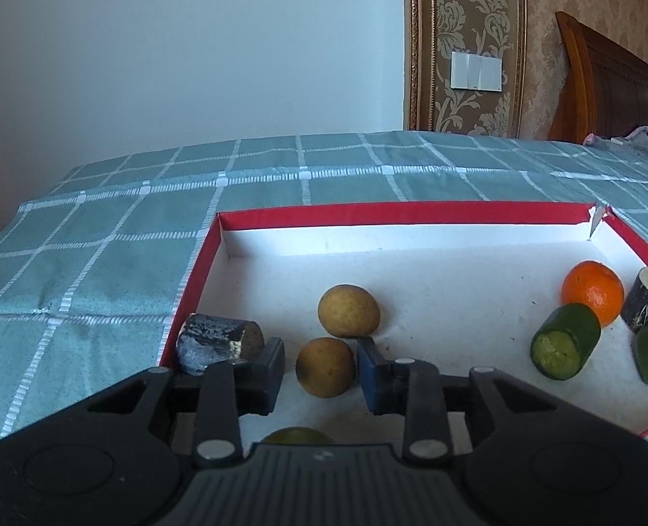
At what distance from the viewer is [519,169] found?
417 millimetres

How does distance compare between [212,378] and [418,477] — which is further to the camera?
[212,378]

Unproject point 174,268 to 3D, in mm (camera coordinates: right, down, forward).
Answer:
(-107, 4, 246)

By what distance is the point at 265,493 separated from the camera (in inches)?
1.97

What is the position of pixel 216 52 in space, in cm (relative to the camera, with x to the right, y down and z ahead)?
(-21.0, -41.0, 60.1)

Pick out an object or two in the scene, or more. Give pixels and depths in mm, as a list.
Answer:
- brown longan [325, 366]: 144 mm
- green citrus [296, 434]: 111 mm

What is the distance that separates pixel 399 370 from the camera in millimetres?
102

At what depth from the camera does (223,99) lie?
2.160 feet

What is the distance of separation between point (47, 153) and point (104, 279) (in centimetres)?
57.7

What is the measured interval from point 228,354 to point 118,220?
251mm

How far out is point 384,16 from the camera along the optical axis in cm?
65.5

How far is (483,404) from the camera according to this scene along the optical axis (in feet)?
0.251

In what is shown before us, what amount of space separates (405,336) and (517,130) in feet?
3.099

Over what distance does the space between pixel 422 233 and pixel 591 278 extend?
121mm

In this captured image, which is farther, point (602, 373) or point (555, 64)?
point (555, 64)

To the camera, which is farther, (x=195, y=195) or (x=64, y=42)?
(x=64, y=42)

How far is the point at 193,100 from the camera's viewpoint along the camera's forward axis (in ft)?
2.094

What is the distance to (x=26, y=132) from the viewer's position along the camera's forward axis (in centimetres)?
51.9
